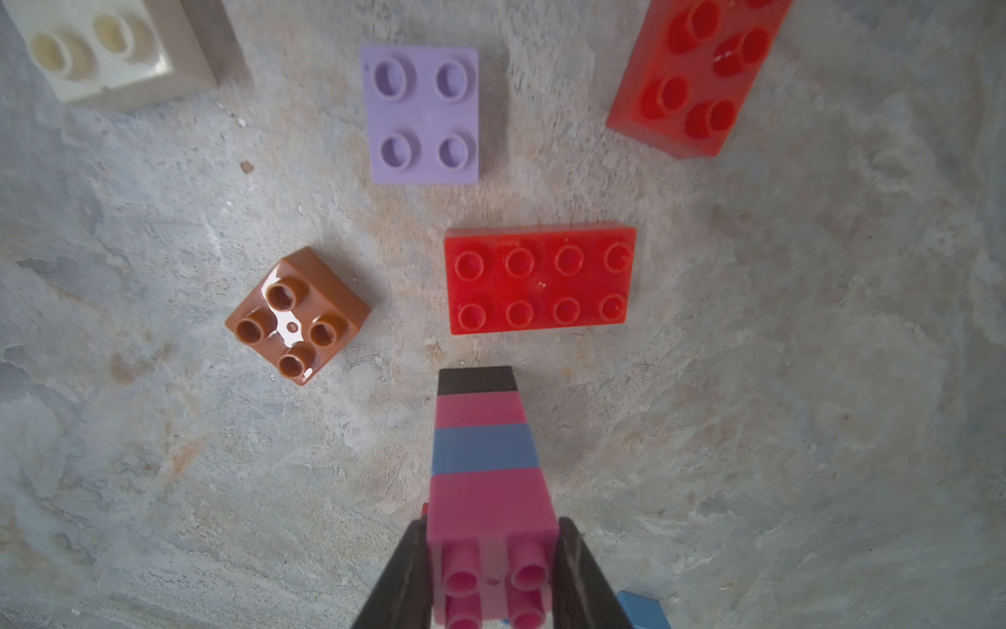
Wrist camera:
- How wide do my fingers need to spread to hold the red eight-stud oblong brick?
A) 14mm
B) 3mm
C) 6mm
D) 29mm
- D)
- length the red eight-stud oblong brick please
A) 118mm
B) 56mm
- B)
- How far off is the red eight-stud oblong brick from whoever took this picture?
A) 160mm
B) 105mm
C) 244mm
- B)
